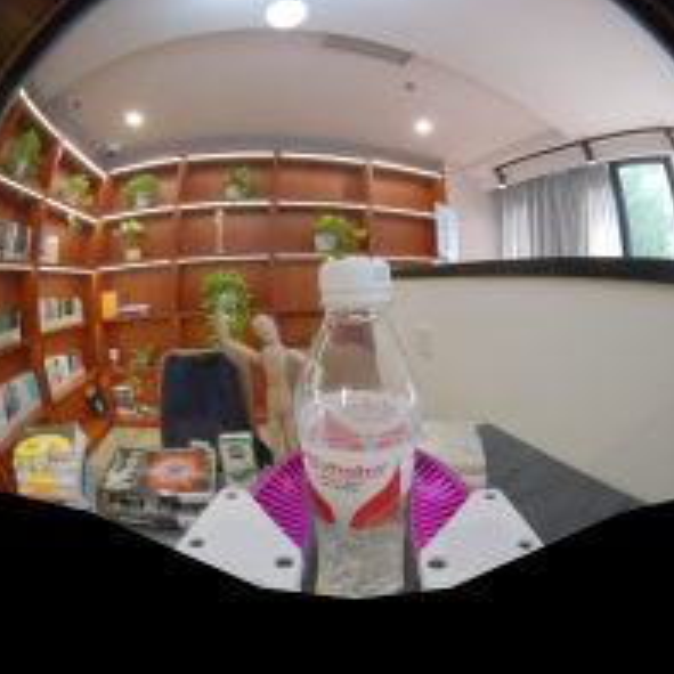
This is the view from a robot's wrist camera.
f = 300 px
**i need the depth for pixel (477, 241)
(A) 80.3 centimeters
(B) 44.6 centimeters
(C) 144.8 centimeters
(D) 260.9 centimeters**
(D) 260.9 centimeters

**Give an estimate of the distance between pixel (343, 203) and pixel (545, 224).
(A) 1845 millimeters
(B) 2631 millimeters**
(A) 1845 millimeters

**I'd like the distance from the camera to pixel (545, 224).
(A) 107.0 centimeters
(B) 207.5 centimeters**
(B) 207.5 centimeters

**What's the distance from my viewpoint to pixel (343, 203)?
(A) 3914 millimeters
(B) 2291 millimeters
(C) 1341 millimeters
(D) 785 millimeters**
(B) 2291 millimeters

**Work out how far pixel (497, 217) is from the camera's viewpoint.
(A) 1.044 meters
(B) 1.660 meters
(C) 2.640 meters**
(C) 2.640 meters

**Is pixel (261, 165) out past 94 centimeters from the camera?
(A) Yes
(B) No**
(A) Yes

